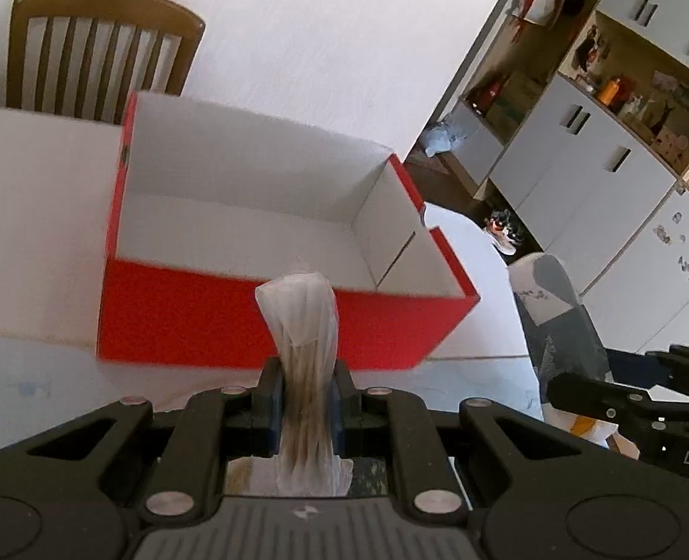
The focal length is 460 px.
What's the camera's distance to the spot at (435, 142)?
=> 300.0 cm.
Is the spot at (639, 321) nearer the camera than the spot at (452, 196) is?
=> Yes.
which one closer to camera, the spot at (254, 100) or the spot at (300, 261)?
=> The spot at (300, 261).
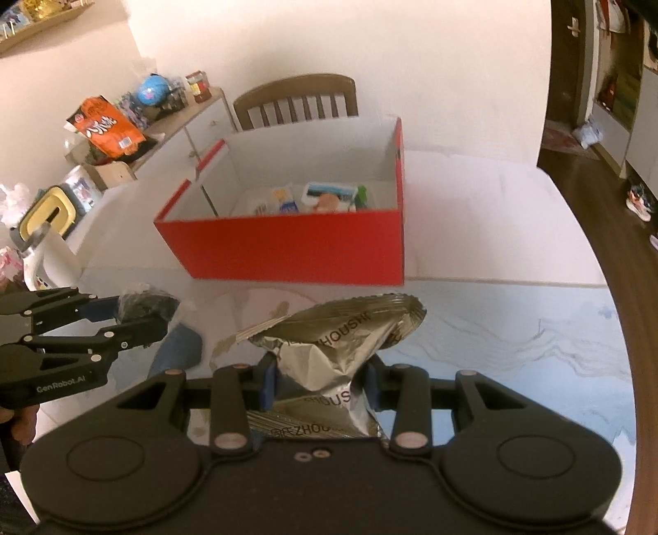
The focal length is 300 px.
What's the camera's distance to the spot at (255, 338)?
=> 13.3 cm.
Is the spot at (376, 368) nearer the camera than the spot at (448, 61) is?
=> Yes.
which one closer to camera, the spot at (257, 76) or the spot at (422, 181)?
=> The spot at (422, 181).
